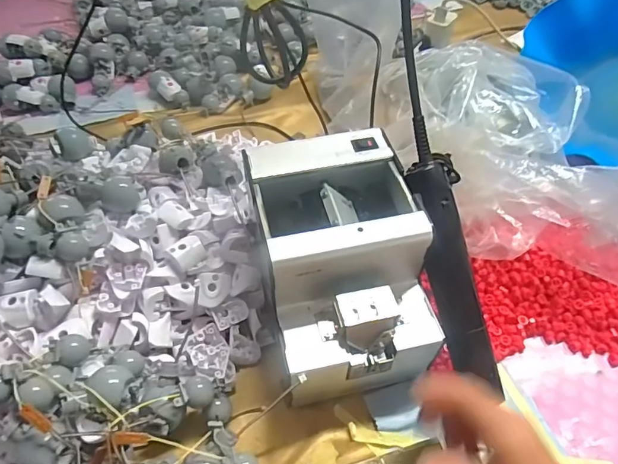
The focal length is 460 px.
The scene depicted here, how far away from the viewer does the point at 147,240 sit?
44.1 cm

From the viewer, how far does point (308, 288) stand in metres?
0.382

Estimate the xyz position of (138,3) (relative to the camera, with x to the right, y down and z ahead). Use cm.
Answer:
(-32.2, -43.0, 86.1)

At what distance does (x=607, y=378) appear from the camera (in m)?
0.429

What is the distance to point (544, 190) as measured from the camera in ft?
1.410

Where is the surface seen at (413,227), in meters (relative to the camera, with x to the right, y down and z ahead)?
(0.078, -0.003, 0.348)

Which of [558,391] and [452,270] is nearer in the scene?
[452,270]

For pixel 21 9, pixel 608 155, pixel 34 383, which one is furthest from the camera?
pixel 21 9

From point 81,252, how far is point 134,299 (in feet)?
0.204

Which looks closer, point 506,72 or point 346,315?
point 346,315

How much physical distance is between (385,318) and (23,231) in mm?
312

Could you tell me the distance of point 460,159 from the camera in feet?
1.529

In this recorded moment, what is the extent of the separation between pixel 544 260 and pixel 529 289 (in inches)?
1.36

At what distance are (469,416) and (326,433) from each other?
128 mm

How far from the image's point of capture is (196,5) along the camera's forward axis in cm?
81.7

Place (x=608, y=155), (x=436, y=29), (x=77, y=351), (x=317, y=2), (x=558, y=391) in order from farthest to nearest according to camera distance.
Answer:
(x=317, y=2) → (x=436, y=29) → (x=608, y=155) → (x=558, y=391) → (x=77, y=351)

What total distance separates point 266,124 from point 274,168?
30.3cm

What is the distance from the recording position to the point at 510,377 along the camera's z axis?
1.390ft

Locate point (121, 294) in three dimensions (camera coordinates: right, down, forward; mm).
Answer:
(-166, 55, 409)

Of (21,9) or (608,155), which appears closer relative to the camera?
(608,155)

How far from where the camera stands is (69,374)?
355 millimetres

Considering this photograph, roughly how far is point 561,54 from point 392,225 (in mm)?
438

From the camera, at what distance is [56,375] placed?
348mm
